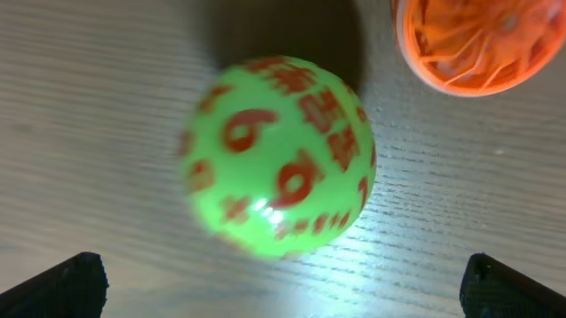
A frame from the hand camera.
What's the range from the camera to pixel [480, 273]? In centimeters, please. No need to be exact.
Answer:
approximately 9 cm
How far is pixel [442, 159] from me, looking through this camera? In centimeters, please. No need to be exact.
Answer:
approximately 16 cm
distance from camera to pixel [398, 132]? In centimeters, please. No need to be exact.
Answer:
approximately 15 cm
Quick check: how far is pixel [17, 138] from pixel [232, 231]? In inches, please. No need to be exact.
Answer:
approximately 5 in
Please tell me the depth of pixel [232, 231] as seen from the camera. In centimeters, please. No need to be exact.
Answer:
approximately 10 cm
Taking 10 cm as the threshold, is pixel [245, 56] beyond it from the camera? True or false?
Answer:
true
